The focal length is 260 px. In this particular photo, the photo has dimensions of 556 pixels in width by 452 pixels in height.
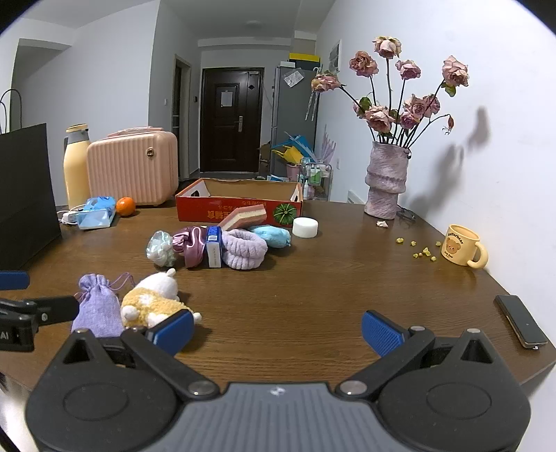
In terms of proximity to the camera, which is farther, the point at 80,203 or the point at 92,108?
the point at 92,108

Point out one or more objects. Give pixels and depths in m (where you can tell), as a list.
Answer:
- open red cardboard box (240,202)
- yellow mug (462,250): 0.515 m
- phone (521,321)
- clear shower cap (160,249)
- lilac drawstring pouch (95,306): 0.279 m

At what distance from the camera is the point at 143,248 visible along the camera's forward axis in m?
0.51

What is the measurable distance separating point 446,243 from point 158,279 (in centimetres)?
63.8

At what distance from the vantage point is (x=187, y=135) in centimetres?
381.1

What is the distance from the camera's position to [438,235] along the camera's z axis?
69.6cm

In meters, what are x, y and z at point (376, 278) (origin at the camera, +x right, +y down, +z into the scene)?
(0.186, 0.052, 0.470)

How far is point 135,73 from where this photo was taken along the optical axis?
6.802 feet

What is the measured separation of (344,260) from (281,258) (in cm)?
13.2

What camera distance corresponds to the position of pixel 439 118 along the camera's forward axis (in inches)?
26.81

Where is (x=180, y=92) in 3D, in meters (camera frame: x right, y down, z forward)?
(-1.618, -2.606, 3.442)

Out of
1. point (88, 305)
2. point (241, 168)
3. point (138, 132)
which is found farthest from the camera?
point (241, 168)

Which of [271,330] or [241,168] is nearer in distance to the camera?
[271,330]

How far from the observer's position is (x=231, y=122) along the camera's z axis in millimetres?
4420

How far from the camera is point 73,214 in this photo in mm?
598

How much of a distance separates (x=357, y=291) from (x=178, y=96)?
427.7 cm

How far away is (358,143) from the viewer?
5.151 ft

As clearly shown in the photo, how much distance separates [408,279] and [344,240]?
0.19 metres
